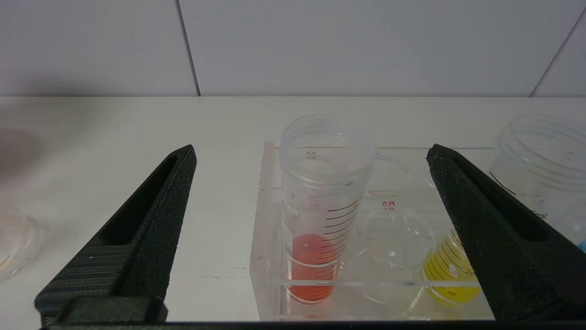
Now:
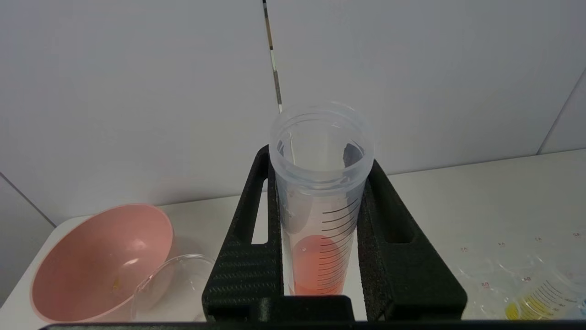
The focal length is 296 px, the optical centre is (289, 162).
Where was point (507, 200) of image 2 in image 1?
[474, 139]
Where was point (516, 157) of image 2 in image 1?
[498, 97]
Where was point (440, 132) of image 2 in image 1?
[398, 35]
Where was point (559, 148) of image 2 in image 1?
[556, 92]
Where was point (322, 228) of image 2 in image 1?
moved
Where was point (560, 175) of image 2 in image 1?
[551, 120]
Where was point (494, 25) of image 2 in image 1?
out of view
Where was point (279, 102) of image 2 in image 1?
out of view
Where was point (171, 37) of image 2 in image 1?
out of view
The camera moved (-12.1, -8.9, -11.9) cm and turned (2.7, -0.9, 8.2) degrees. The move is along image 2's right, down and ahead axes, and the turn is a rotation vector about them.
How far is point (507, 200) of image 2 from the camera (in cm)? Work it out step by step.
Same point in image 1: (474, 139)
Lens distortion: small
With the camera's turn undone = (474, 139) rotated by (-2.7, 0.9, -8.2) degrees = (475, 126)
Shift in y = 126 - 200 = -74 px
Pixels from centre = 126 - 162 = -36 px
Depth = (focal length * move down - pixels from centre * move ahead) / shift = (296 * (-8.9) - (-36) * (-11.9)) / (-74) = (-2634.4 - 428.4) / (-74) = -3062.8 / (-74) = 41.4 cm
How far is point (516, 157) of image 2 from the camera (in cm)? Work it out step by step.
Same point in image 1: (498, 97)
Lens distortion: small
With the camera's turn undone = (498, 97) rotated by (-2.7, 0.9, -8.2) degrees = (492, 81)
Shift in y = 81 - 157 = -76 px
Pixels from centre = 81 - 162 = -81 px
Depth = (focal length * move down - pixels from centre * move ahead) / shift = (296 * (-8.9) - (-81) * (-11.9)) / (-76) = (-2634.4 - 963.9) / (-76) = -3598.3 / (-76) = 47.3 cm
